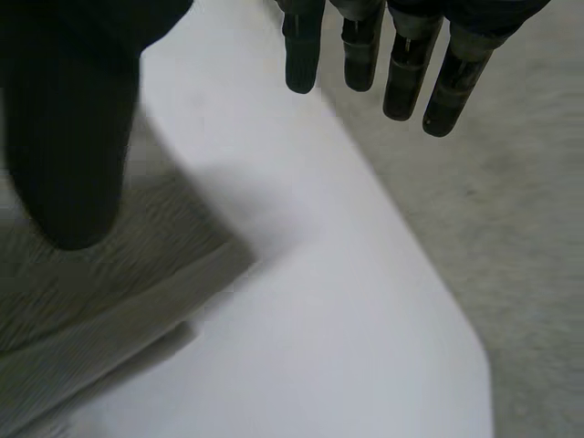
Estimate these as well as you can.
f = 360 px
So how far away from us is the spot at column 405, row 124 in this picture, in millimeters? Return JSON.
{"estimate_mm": 553}
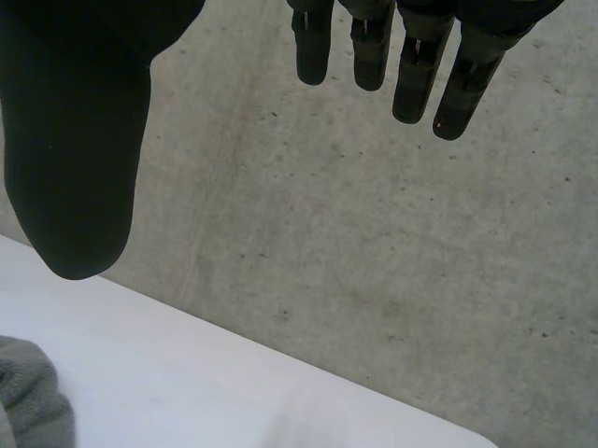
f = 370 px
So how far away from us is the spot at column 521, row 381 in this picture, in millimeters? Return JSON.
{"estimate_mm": 633}
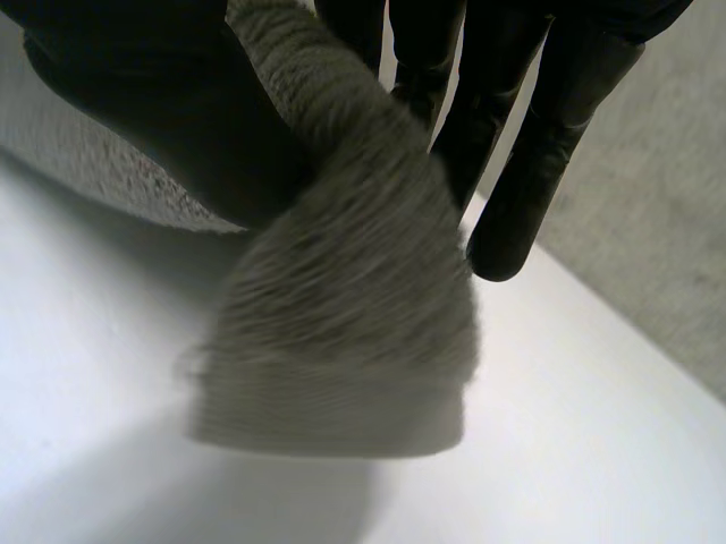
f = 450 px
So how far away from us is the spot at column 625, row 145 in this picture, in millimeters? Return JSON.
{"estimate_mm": 605}
